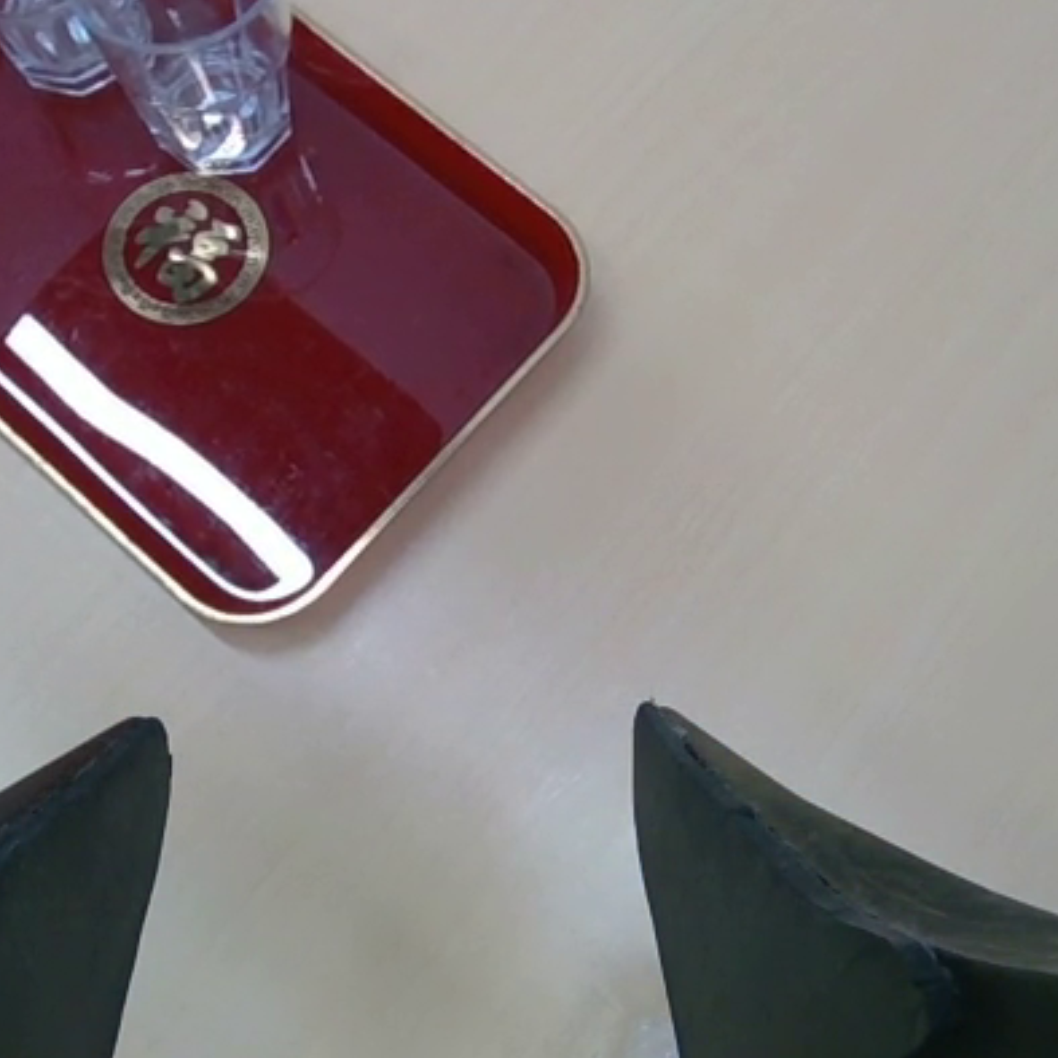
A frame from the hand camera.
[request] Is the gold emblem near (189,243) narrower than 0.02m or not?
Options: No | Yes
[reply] No
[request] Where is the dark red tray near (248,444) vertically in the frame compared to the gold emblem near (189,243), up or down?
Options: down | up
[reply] down
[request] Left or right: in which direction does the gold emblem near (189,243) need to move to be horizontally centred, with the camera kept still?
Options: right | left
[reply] right
